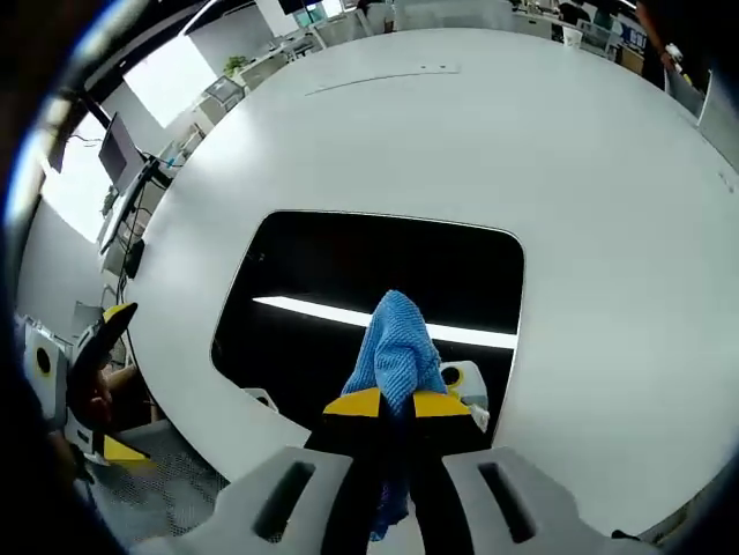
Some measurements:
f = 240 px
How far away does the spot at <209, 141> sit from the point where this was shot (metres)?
That's 0.465m.
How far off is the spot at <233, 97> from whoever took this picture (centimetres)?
217.0cm or so.
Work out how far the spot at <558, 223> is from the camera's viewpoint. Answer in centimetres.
That's 14.1cm.
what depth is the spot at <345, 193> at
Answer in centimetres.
Estimated at 20.2cm.
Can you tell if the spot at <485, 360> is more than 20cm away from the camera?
Nope
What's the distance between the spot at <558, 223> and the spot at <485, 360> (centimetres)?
That's roughly 11.4cm.
